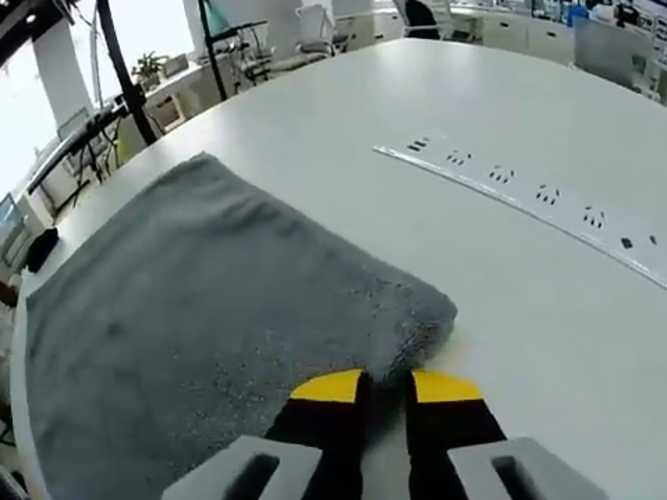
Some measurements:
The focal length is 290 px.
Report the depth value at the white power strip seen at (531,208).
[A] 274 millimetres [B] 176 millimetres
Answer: [B]
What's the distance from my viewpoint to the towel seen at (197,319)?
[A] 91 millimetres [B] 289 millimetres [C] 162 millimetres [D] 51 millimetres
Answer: [C]
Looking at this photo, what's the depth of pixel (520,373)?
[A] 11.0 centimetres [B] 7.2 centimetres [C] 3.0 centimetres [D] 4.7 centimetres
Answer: [A]
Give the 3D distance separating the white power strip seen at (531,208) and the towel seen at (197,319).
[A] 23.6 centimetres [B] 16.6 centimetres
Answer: [A]
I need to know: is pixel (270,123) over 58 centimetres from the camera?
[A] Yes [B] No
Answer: [B]
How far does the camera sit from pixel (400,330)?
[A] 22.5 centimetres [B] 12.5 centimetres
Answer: [B]
